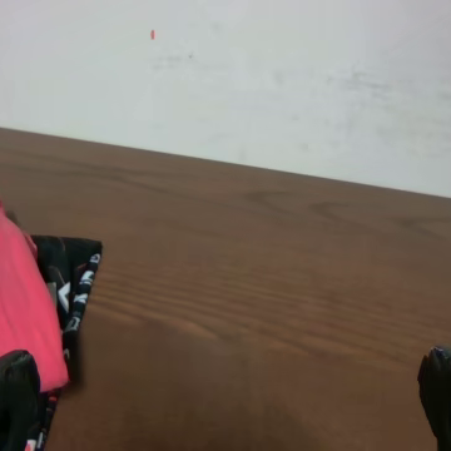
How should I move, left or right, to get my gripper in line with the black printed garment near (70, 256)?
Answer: left
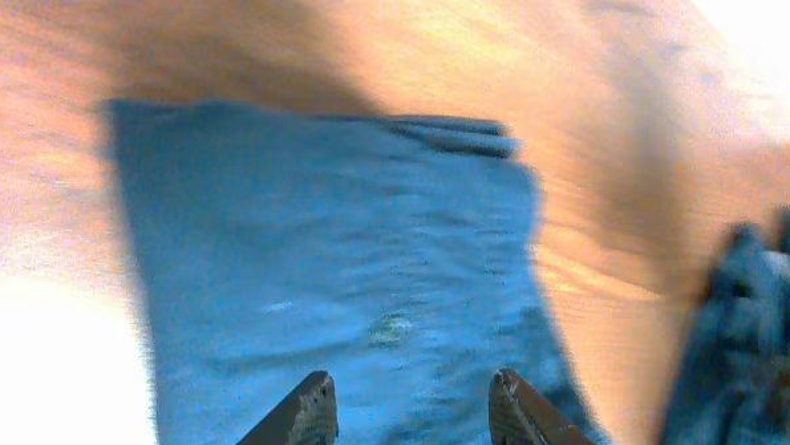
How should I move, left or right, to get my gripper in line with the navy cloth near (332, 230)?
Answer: left
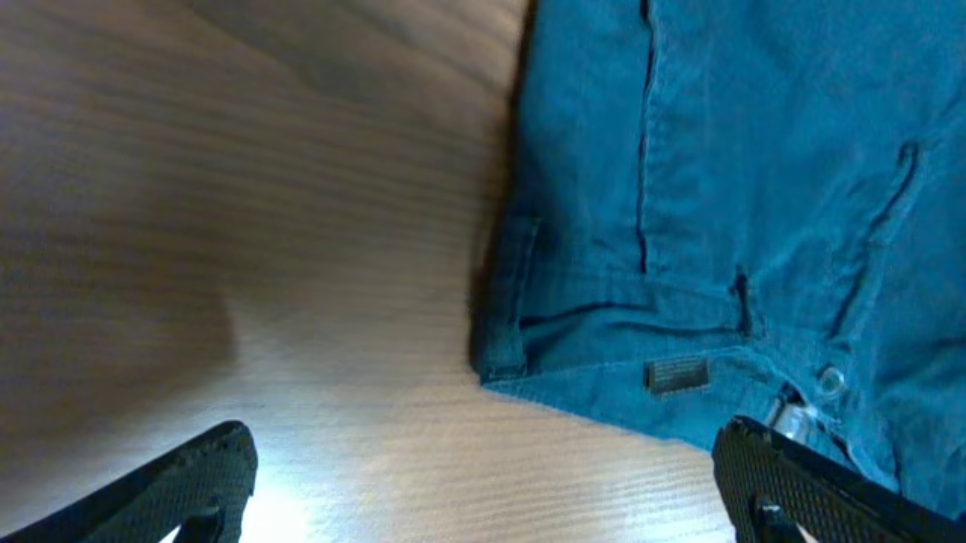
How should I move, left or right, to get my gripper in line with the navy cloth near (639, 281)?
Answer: right
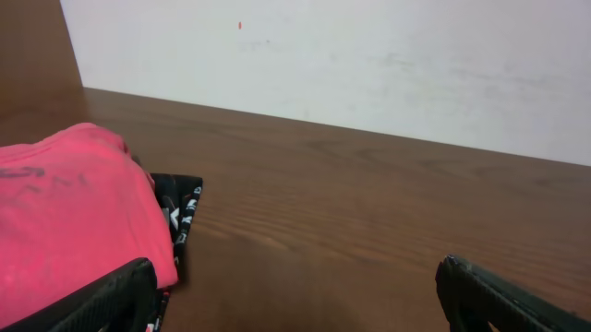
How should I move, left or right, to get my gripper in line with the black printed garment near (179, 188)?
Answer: left
